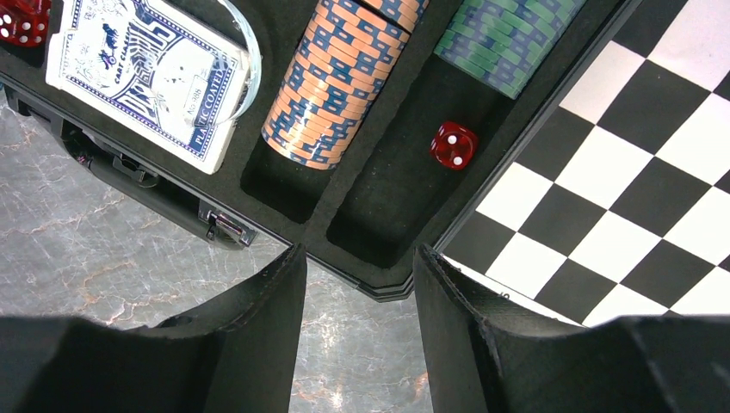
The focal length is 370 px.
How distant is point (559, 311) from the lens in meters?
0.25

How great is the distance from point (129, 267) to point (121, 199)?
0.06 metres

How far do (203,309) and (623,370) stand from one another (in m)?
0.08

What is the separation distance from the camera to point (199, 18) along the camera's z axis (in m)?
0.16

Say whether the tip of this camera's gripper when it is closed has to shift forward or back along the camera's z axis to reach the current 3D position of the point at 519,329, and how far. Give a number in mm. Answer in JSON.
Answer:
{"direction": "back", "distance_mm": 85}

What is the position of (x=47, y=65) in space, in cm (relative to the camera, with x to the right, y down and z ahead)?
(-15.2, -6.9, 17.8)

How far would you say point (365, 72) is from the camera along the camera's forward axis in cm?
14.8

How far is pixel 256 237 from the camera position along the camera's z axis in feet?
0.88

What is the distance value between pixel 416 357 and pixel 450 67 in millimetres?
213

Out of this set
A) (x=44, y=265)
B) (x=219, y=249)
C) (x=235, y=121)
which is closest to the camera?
(x=235, y=121)

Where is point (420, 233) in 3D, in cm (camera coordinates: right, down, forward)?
(2.9, 1.3, 18.9)

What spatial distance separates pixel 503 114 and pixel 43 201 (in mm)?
342

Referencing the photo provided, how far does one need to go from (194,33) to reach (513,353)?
0.556 ft

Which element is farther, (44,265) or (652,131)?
(44,265)

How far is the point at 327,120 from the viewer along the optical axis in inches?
6.14

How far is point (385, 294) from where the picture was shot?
0.20 metres

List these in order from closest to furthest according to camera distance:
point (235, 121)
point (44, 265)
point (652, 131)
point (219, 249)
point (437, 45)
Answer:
point (437, 45), point (235, 121), point (652, 131), point (219, 249), point (44, 265)

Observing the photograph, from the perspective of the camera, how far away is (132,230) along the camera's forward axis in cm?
28.7

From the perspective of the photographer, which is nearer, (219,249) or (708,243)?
(708,243)

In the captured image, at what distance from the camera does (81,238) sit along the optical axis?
0.30 m

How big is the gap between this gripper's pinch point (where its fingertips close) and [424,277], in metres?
0.04

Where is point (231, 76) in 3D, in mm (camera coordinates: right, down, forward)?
(-57, -57, 161)

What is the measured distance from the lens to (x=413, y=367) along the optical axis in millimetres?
291

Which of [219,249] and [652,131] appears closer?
[652,131]

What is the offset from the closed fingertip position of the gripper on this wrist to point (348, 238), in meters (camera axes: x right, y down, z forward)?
(-0.007, 0.000, 0.058)

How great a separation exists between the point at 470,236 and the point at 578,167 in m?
0.07

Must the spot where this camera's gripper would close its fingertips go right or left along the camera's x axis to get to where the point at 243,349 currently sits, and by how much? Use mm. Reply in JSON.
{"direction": "left", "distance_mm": 21}
